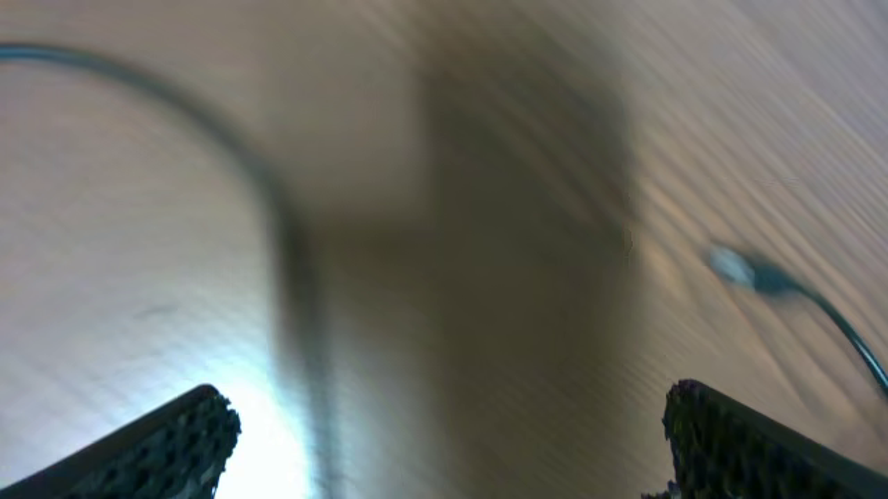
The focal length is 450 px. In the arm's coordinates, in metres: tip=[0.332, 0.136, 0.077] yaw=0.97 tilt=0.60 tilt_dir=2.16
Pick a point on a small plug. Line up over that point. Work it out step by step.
Small plug: pixel (751, 272)
Where the gripper would land: (391, 355)
Offset right in the picture ≈ 0.175 m
Offset up in the picture ≈ 0.038 m
Picture right, in the arm's axes = (cos(yaw), sin(yaw)) = (cos(0.97), sin(0.97)) = (0.565, 0.825)
Picture up, in the arm's axes = (-sin(yaw), cos(yaw)) = (-0.825, 0.565)
Move = offset right * picture right + offset up * picture up = 0.175 * (0.565, 0.825) + 0.038 * (-0.825, 0.565) = (0.068, 0.166) m
Goal = tip + move = (0.332, 0.136) + (0.068, 0.166) = (0.400, 0.302) m
Length of the move = sqrt(0.068^2 + 0.166^2) = 0.179 m
Lined up to begin with (within 0.02 m)? 0.179 >= 0.02, so no
